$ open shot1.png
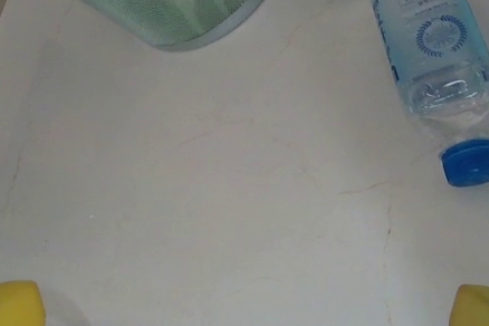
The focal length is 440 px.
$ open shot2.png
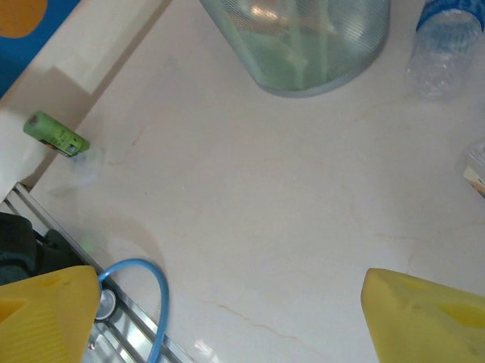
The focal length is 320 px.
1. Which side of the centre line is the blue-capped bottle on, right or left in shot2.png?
right
